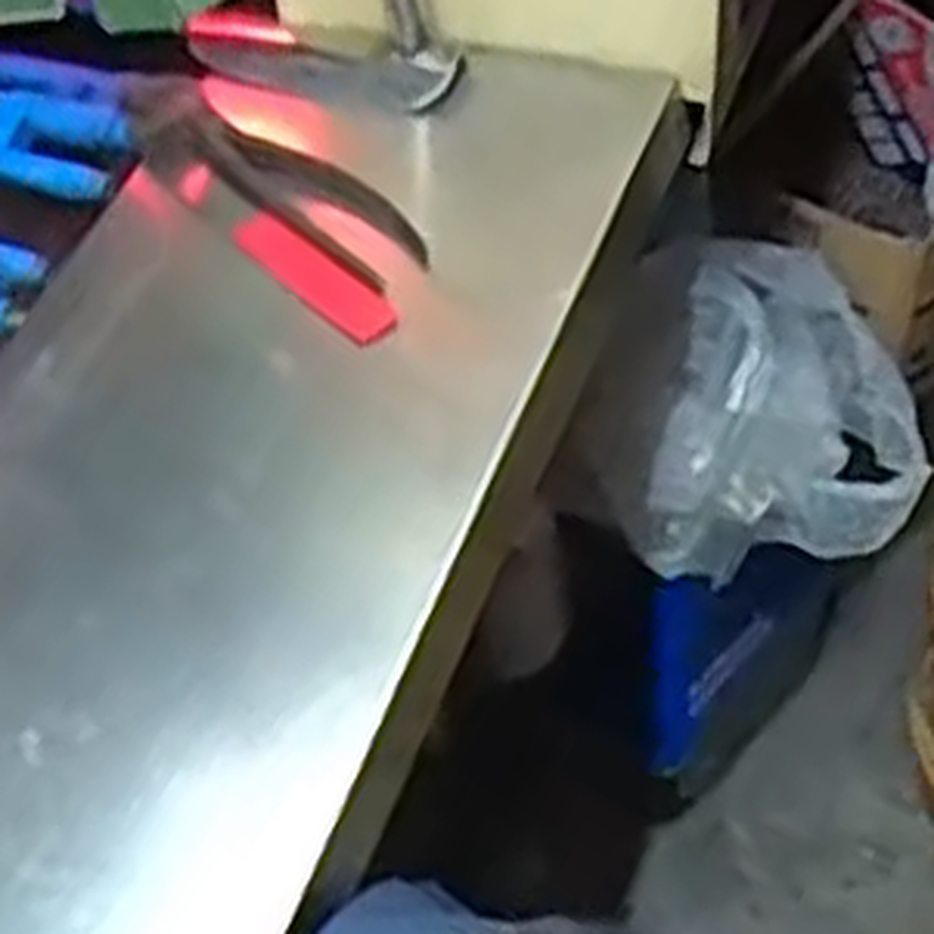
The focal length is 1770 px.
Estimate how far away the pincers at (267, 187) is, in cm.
82.7
